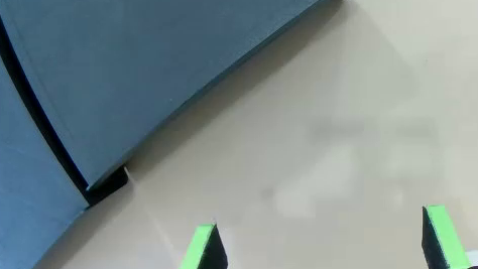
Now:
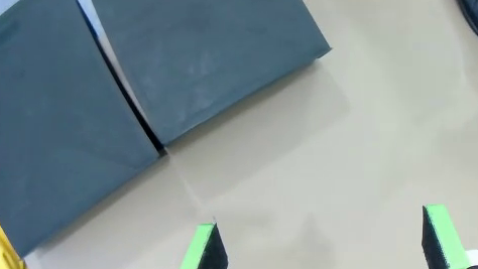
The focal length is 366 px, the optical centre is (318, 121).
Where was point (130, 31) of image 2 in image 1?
[32, 19]
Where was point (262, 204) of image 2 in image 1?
[266, 256]
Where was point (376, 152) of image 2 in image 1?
[464, 163]
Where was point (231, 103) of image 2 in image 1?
[173, 109]
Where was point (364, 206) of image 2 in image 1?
hidden
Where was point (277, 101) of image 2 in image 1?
[283, 80]
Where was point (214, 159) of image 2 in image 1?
[191, 186]
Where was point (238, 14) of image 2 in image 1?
out of view
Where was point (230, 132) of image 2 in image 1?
[211, 141]
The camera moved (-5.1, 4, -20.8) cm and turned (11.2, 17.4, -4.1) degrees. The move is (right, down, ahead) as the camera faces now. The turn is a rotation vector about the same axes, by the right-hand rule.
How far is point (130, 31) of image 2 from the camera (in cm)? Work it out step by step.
Same point in image 1: (32, 19)
Lens distortion: too large to triangulate
Depth by eye ≈ 34.8 cm
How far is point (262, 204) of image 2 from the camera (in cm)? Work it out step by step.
Same point in image 1: (266, 256)
Lens distortion: too large to triangulate
Depth by eye ≈ 40.9 cm
